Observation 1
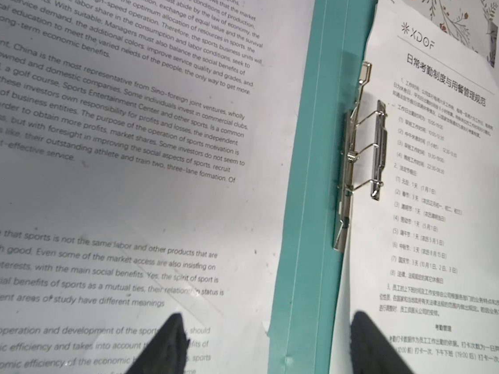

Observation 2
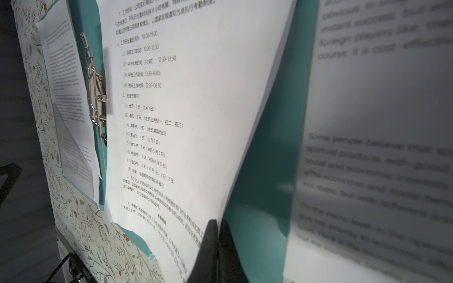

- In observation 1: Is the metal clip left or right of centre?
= right
